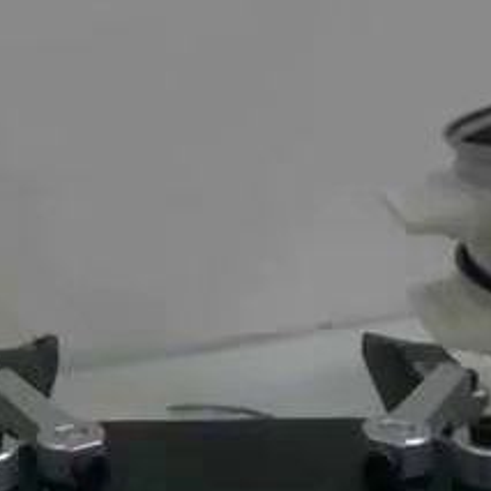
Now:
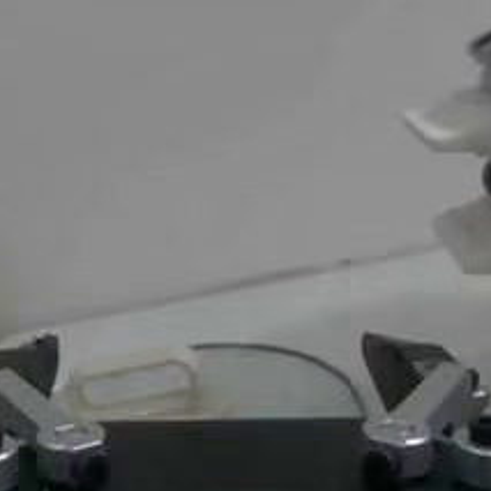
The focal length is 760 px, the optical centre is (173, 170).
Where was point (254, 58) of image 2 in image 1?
[240, 123]
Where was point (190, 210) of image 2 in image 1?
[172, 269]
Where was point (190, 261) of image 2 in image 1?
[170, 319]
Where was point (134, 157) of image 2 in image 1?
[120, 215]
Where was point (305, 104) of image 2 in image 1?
[288, 170]
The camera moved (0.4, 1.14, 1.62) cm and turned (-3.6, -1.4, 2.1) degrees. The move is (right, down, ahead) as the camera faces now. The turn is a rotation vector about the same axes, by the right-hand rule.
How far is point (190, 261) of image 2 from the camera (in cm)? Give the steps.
In image 1: (170, 319)
Lens distortion: small
With the camera's turn undone = (170, 319) rotated by (3.6, 1.4, -2.1) degrees = (193, 270)
Shift in y = 270 - 261 = 9 px, too small to triangulate
Depth: about 75.9 cm
